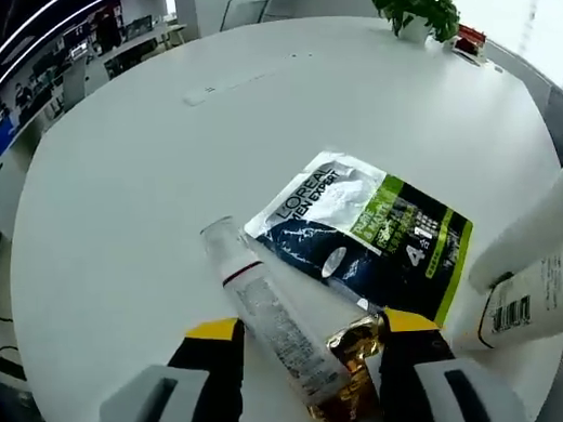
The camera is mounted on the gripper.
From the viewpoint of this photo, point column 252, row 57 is 0.403 meters away.
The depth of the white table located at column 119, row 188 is 0.208 meters.
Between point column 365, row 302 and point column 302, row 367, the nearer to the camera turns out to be point column 302, row 367.
